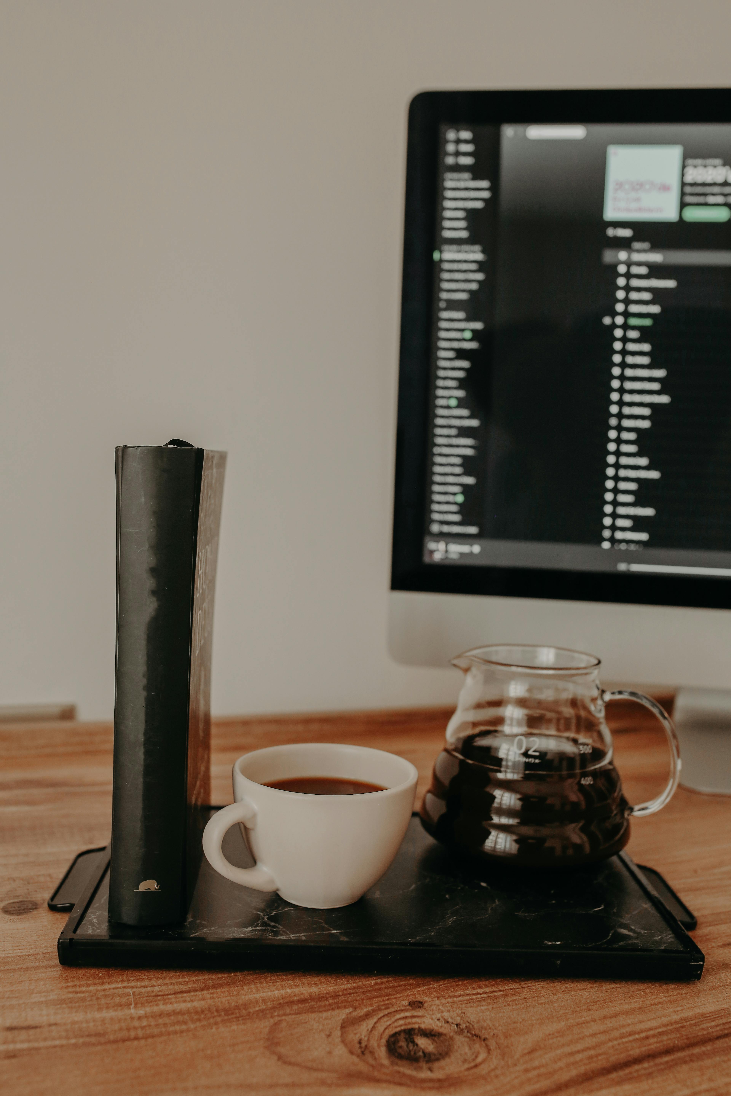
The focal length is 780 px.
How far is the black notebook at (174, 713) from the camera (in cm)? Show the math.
Edge pixels: (171, 441), (165, 924)
True span: about 21.8 cm
Apparent span = sqrt((171 - 165)^2 + (924 - 441)^2) = 483 px
Distance from the camera = focal length * true span / apparent span = 780 * 21.8 / 483 = 35.2 cm
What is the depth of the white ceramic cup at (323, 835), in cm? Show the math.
Edge pixels: (205, 827), (407, 827)
True span: about 9.5 cm
Apparent span = 407 - 205 = 202 px
Distance from the camera = focal length * true span / apparent span = 780 * 9.5 / 202 = 36.7 cm
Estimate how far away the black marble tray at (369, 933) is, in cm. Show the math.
Edge pixels: (60, 885), (673, 901)
True span: about 28.7 cm
Apparent span = sqrt((673 - 60)^2 + (901 - 885)^2) = 613 px
Distance from the camera = focal length * true span / apparent span = 780 * 28.7 / 613 = 36.5 cm
